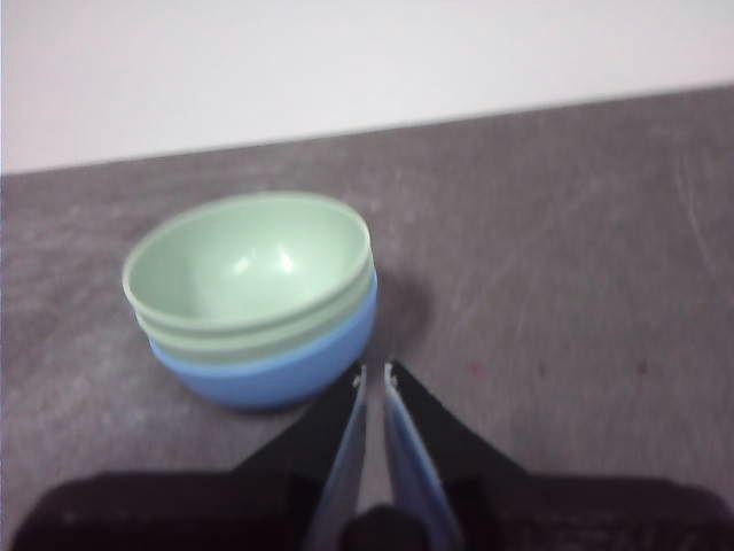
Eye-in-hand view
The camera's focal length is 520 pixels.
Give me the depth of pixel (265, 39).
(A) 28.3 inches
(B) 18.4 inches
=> (A)
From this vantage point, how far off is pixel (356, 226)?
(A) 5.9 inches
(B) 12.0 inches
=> (B)
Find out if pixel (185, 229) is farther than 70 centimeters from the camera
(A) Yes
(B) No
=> (B)
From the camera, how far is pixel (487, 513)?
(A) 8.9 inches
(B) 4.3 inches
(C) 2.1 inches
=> (C)
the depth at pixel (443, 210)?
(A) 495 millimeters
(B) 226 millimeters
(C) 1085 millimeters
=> (A)
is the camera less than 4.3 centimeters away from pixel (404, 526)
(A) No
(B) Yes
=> (A)
